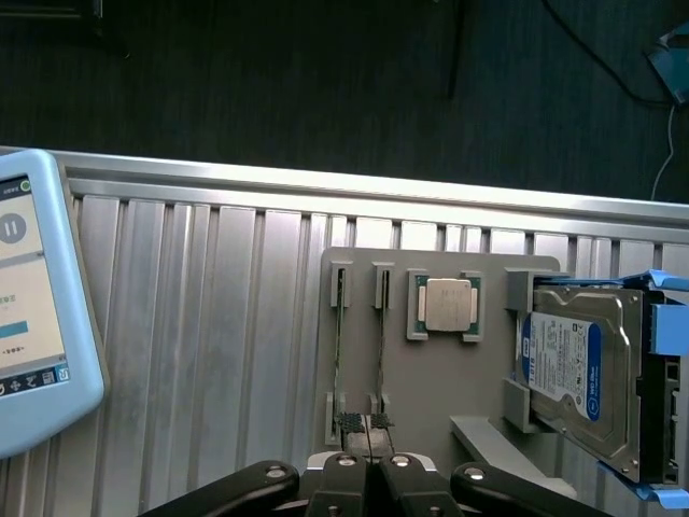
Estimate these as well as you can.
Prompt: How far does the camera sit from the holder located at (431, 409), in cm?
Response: Approximately 36 centimeters.

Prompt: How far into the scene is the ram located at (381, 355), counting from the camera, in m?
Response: Approximately 0.35 meters.

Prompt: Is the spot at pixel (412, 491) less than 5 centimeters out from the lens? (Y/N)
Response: N

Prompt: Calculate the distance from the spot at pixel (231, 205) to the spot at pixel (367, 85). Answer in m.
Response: I'd say 0.99 meters.

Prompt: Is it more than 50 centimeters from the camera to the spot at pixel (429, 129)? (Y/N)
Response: Y

